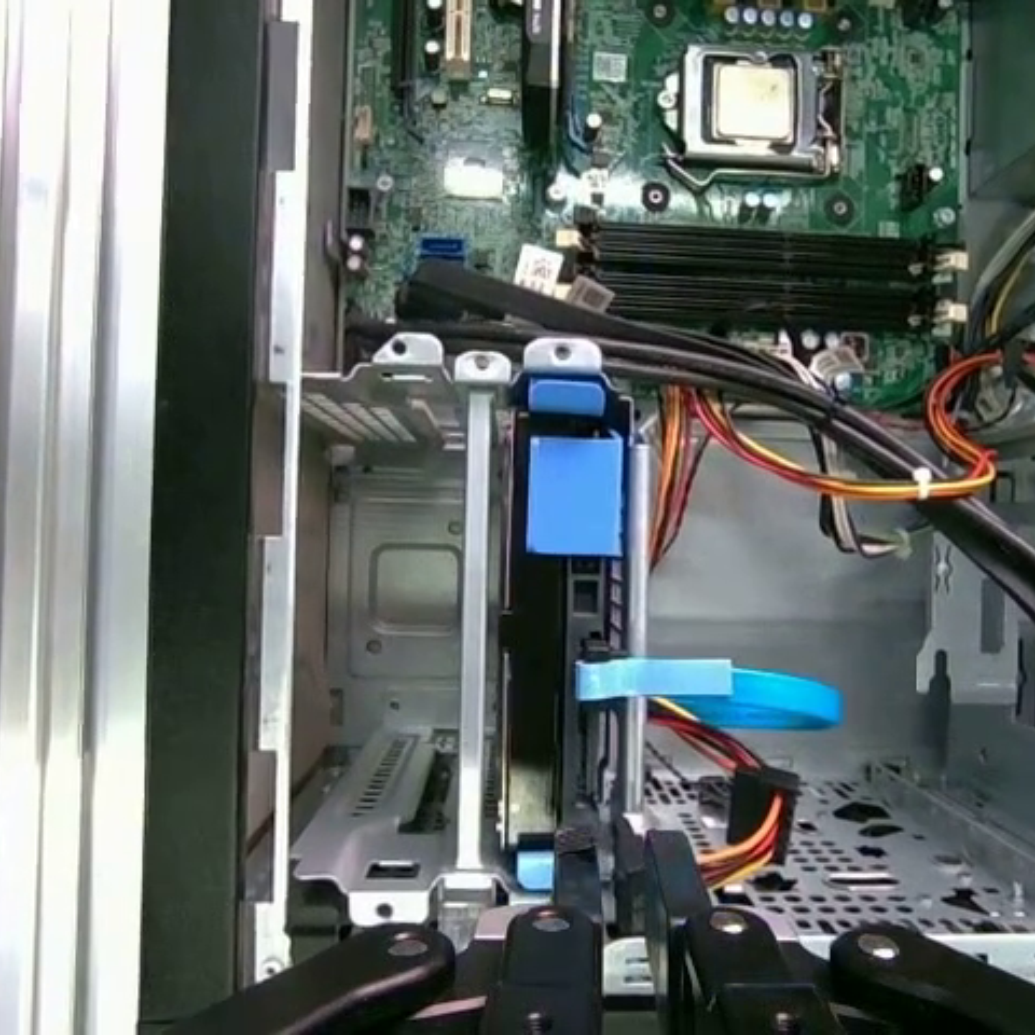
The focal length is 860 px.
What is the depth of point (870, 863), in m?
0.258
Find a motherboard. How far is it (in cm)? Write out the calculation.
Location: (740, 171)
Opposite edges: (346, 202), (958, 202)
Apparent size = 958 - 346 = 612 px
Actual size ≈ 24.5 cm
Depth = focal length · actual size / apparent size = 860 · 24.5 / 612 = 34.4 cm
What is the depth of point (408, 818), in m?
0.232
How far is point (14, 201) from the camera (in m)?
0.334
